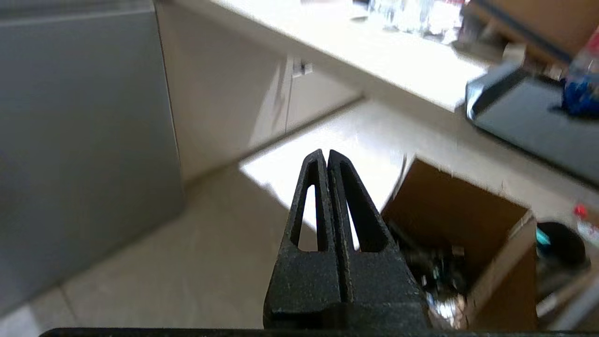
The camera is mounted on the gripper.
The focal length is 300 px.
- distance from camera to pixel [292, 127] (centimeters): 169.1
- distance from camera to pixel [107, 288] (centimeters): 95.5
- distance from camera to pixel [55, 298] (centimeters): 90.4
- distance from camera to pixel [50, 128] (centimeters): 69.2
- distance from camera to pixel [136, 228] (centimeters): 103.7
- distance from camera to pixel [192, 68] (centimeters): 103.4
